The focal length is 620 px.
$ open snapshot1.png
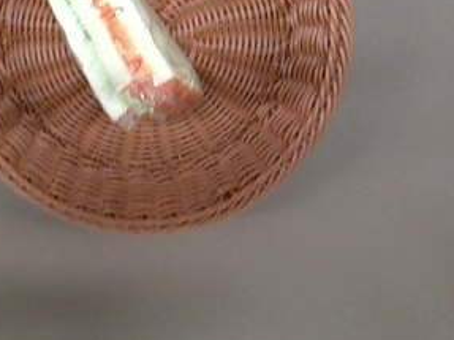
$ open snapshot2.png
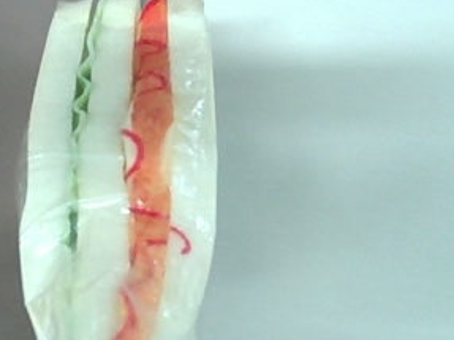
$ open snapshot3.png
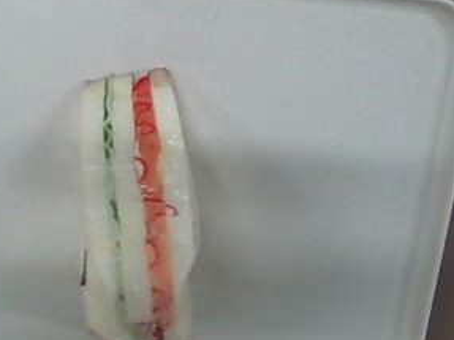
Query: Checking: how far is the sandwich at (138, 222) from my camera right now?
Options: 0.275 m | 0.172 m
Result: 0.275 m
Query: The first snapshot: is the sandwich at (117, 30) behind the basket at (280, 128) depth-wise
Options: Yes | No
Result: No
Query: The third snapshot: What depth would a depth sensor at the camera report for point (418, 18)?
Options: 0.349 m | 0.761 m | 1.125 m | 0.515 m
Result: 0.349 m
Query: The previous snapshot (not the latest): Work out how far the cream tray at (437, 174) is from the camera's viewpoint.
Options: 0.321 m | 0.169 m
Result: 0.321 m
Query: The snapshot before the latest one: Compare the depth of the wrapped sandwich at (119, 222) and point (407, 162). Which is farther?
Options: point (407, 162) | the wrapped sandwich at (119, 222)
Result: point (407, 162)
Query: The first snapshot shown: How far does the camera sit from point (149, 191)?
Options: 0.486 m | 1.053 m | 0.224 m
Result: 0.486 m
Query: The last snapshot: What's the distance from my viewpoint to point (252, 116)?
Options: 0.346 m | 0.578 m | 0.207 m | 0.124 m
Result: 0.346 m
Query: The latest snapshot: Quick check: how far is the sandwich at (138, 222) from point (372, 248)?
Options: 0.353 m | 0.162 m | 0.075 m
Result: 0.162 m
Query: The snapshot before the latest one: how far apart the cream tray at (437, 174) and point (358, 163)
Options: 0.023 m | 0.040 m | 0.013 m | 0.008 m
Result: 0.040 m
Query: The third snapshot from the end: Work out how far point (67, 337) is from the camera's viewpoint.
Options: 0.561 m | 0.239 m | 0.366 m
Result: 0.561 m
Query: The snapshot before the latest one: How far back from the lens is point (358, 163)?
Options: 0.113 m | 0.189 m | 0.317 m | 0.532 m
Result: 0.317 m
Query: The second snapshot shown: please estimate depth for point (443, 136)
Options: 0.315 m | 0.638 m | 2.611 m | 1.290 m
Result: 0.315 m
